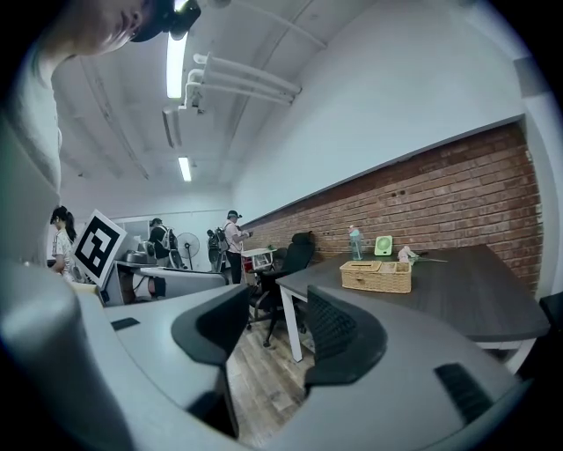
Query: Depth of pixel (225, 133) from the viewer (m)?
Result: 2.40 meters.
Query: Which one is deeper in the image, pixel (379, 260) or pixel (201, 228)?
Result: Pixel (201, 228).
Query: Is pixel (271, 144) at a shallower depth than pixel (202, 117)? Write 1 for yes and 0 for no.
Result: 0
Query: Does pixel (337, 111) appear deeper in the image than pixel (260, 226)? Write 1 for yes and 0 for no.
Result: 0
Query: Straight-line distance, pixel (379, 260) to pixel (271, 144) (m)?
Result: 2.20 meters.
Query: How far are pixel (260, 226) and pixel (202, 117) from each other (m)?
Result: 2.38 meters.
